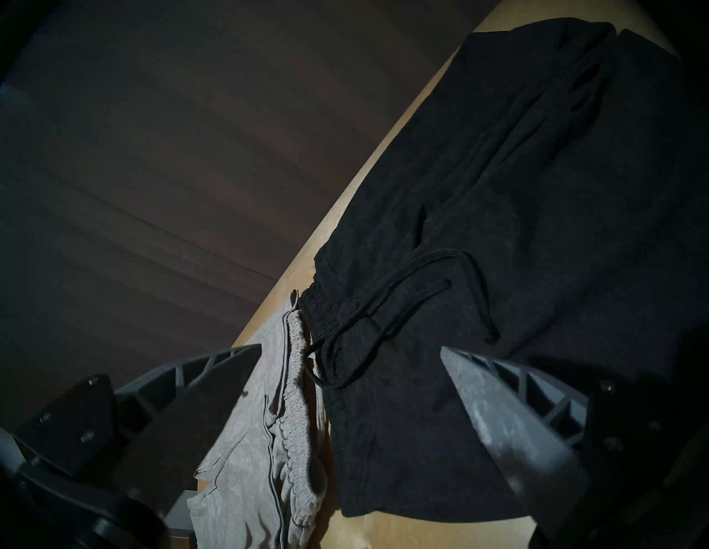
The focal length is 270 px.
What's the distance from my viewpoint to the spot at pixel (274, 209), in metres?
1.022
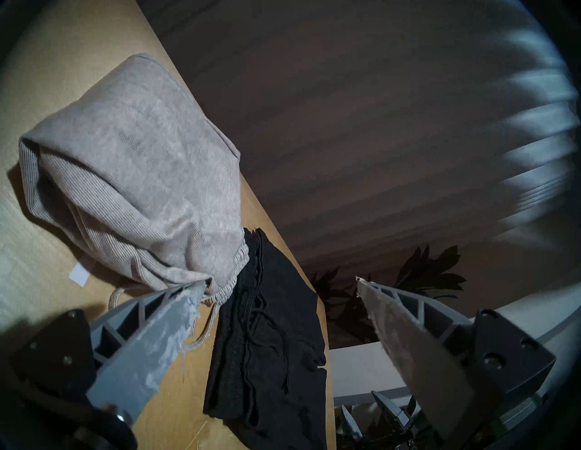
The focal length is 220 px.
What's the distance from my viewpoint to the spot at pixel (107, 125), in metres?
0.126
